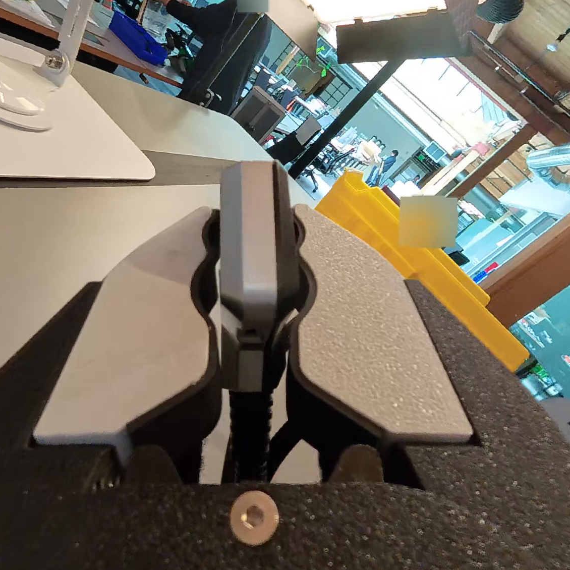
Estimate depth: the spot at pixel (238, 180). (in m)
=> 0.095 metres.
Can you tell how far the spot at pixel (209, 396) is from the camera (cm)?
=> 7.4 centimetres.
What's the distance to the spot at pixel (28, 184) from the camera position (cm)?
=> 21.9 centimetres.
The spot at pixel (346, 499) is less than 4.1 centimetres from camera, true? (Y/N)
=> N.
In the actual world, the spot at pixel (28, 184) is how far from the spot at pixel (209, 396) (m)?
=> 0.215 metres.
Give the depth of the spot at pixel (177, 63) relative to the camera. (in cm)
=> 256.5 centimetres.
